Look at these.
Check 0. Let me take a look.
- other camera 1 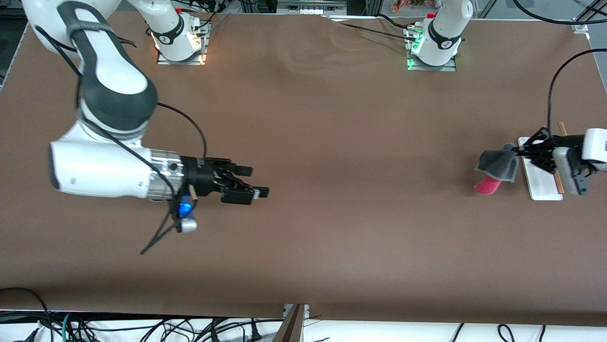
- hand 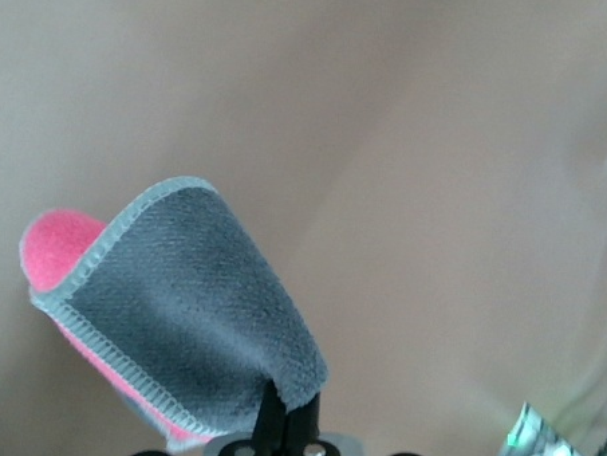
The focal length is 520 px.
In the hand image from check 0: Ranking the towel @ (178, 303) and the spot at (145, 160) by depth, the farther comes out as the spot at (145, 160).
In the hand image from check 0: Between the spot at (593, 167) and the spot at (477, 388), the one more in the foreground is the spot at (477, 388).
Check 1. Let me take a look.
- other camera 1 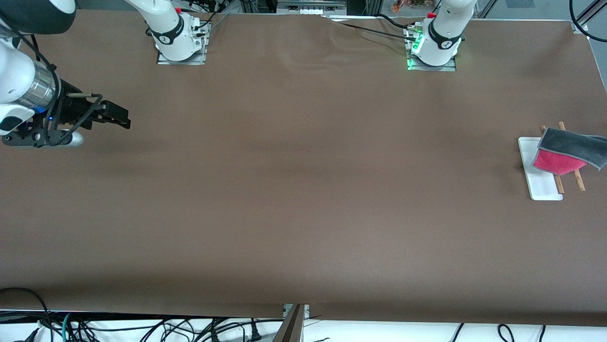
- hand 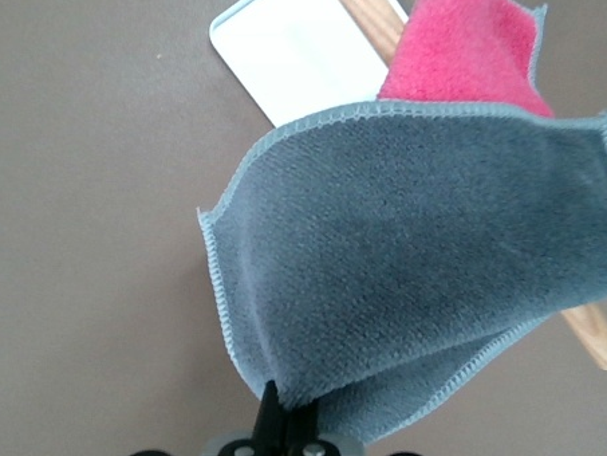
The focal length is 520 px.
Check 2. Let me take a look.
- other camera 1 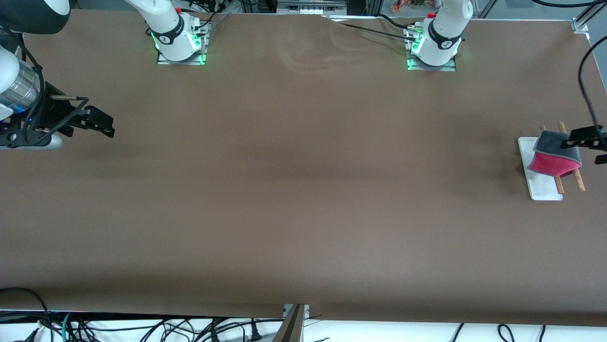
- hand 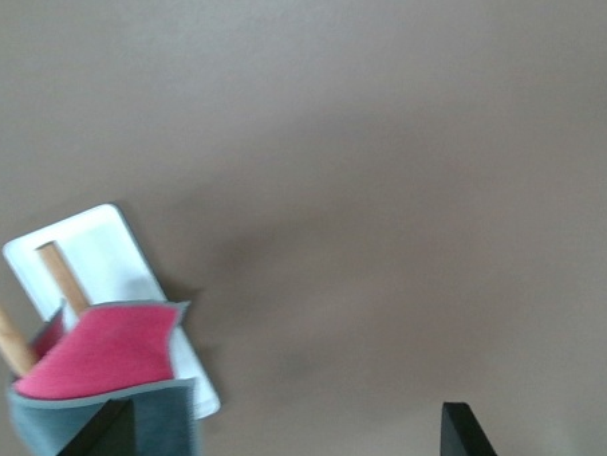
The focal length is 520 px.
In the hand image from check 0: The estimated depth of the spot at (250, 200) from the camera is 44.4 centimetres.
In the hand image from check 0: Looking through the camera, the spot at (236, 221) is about 16.2 centimetres away.
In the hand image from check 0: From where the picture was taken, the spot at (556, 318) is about 65.3 centimetres away.
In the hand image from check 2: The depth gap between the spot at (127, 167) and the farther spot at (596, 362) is 12.4 centimetres.
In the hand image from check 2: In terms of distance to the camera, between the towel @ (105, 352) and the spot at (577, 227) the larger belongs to the spot at (577, 227).
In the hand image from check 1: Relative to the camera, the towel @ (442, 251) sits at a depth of 14.4 centimetres.
